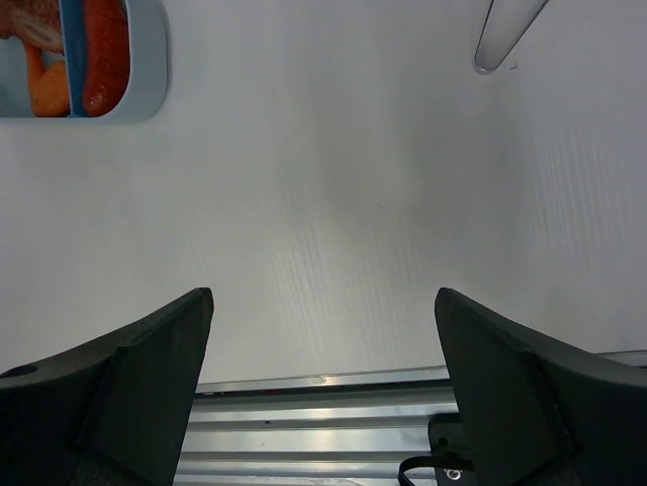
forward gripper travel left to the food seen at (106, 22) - 21.6 centimeters.
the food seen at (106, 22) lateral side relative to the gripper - Left.
